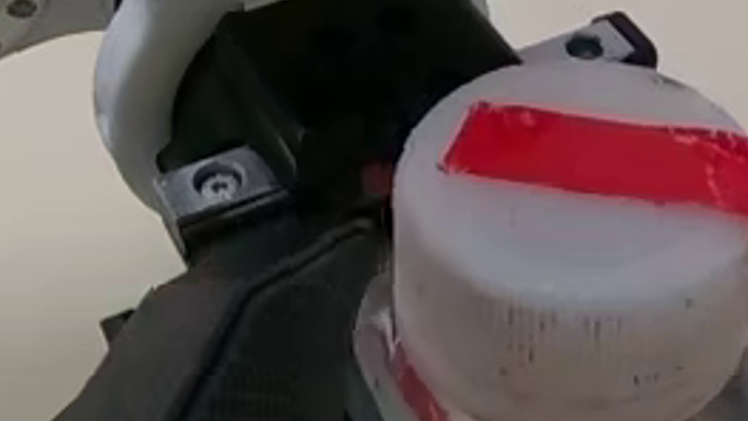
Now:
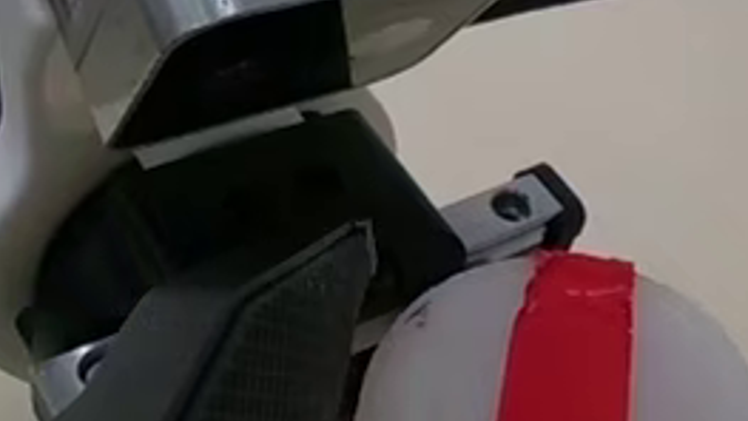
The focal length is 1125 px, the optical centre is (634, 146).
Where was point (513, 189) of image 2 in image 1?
[587, 33]
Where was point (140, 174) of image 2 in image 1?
[243, 15]
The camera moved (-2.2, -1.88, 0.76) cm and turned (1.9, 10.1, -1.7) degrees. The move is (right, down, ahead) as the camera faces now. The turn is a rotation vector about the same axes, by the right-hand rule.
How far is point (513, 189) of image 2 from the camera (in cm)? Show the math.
Match in image 1: (587, 33)
Lens distortion: small
Without the rotation = (587, 33) rotated by (-1.9, -10.1, 1.7) degrees = (388, 64)
Disparity in x = 388 - 513 = -125 px
Pixels from centre = 388 - 634 = -246 px
Depth = (focal length * move right - pixels from centre * move ahead) / disparity = (1125 * (-2.2) - (-246) * 0.76) / (-125) = (-2475 - (-186.96)) / (-125) = -2288.04 / (-125) = 18.3 cm
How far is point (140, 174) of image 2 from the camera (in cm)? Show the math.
Match in image 1: (243, 15)
Lens distortion: small
Without the rotation = (243, 15) rotated by (-1.9, -10.1, 1.7) degrees = (10, 28)
Disparity in y = 28 - 174 = -146 px
Pixels from centre = 28 - 146 = -118 px
Depth = (focal length * move down - pixels from centre * move ahead) / disparity = (1125 * (-1.88) - (-118) * 0.76) / (-146) = (-2115 - (-89.68)) / (-146) = -2025.32 / (-146) = 13.9 cm
